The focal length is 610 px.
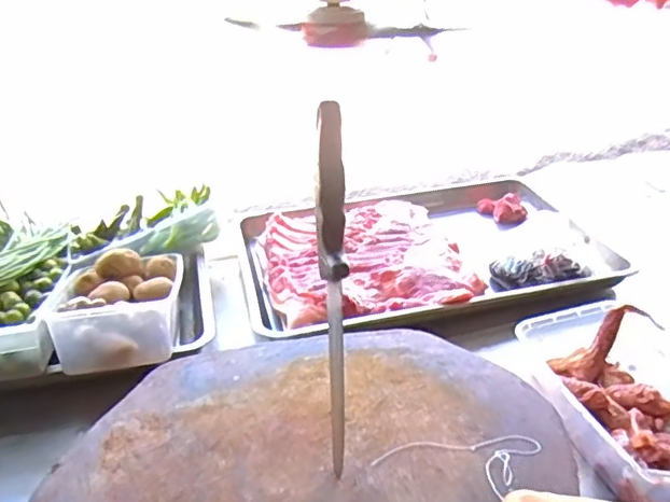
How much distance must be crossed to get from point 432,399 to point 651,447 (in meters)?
0.232

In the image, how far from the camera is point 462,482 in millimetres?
520

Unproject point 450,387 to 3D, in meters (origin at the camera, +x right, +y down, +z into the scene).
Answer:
(0.119, 0.140, 0.623)

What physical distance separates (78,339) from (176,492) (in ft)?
0.885

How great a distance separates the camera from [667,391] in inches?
30.73

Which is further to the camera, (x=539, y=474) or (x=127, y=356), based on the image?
(x=127, y=356)

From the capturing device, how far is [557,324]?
75.0 cm

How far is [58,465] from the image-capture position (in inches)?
21.41

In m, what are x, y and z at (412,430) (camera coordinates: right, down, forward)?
(0.073, 0.170, 0.577)

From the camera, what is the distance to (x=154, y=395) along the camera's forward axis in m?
0.624

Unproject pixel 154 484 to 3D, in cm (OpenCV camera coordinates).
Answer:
(-15.6, 20.2, 52.6)

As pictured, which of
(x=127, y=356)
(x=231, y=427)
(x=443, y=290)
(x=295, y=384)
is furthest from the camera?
(x=443, y=290)

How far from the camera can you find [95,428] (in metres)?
0.588

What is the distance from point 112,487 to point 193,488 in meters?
0.069

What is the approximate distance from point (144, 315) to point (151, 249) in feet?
0.767

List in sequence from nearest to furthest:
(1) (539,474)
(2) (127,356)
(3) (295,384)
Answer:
1. (1) (539,474)
2. (3) (295,384)
3. (2) (127,356)

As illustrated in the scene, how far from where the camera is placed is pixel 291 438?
0.564m

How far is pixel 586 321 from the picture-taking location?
0.741 metres

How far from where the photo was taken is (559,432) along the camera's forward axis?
22.24 inches

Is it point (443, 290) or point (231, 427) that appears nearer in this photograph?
point (231, 427)

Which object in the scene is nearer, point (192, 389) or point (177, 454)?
point (177, 454)

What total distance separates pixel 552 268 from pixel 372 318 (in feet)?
0.944

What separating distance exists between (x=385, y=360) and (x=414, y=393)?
5.8 cm
